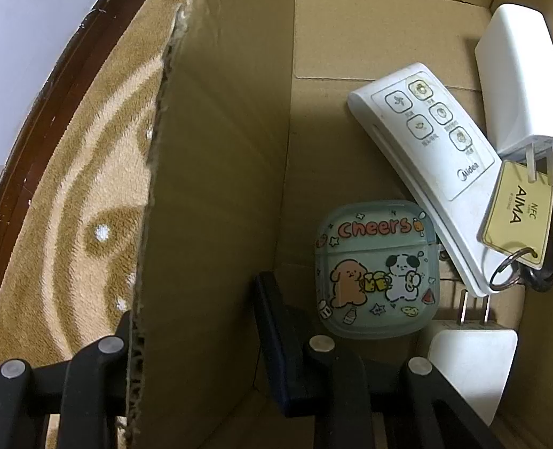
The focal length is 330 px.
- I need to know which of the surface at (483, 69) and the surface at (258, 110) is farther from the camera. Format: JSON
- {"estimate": "surface at (483, 69)"}
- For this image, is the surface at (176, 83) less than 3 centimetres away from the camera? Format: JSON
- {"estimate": false}
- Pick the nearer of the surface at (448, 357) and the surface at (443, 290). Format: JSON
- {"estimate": "surface at (448, 357)"}
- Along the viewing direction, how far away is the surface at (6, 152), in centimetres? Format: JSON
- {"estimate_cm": 71.0}
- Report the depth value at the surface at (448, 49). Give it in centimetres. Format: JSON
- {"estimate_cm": 15.1}
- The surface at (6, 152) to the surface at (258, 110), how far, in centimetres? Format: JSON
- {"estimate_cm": 99.0}
